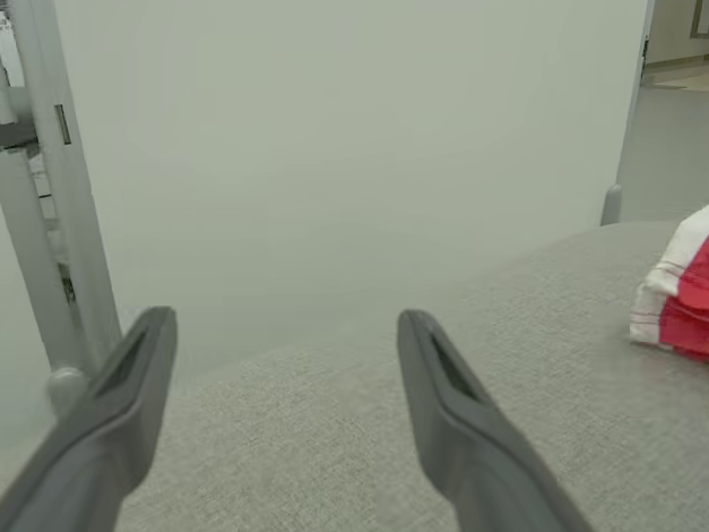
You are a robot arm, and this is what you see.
closer one (the spot at pixel column 642, row 5, the spot at pixel column 420, row 518): The spot at pixel column 420, row 518
closer: the spot at pixel column 36, row 342 or the spot at pixel column 256, row 351: The spot at pixel column 36, row 342
lens-to-spot at pixel column 335, row 457 distance: 24.2 cm
line length the spot at pixel column 642, row 5 to the spot at pixel column 52, row 78: 88.0 cm
distance between the spot at pixel column 36, row 342 and the spot at pixel column 111, row 497: 52.8 cm
